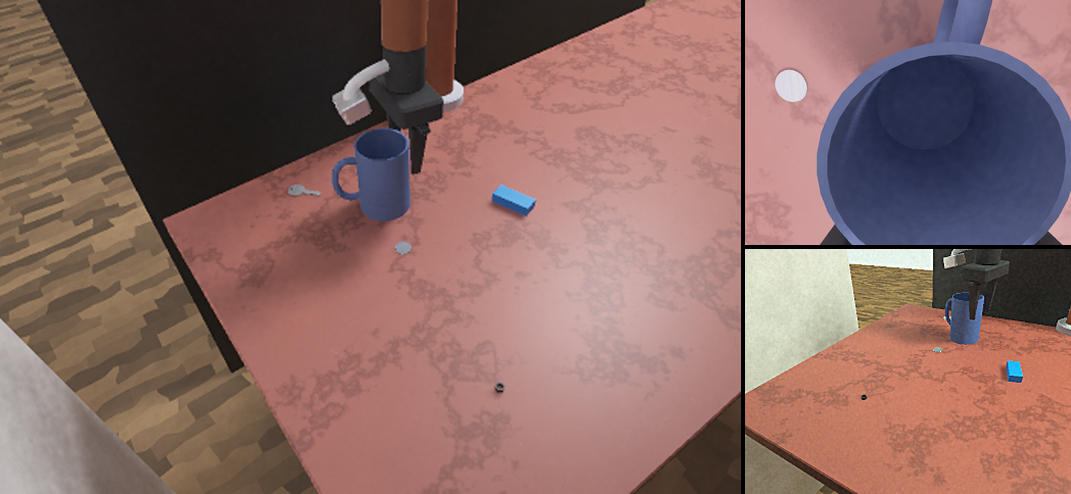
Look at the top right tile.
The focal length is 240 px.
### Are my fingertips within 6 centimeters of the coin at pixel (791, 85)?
No.

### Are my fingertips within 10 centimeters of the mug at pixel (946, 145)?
Yes.

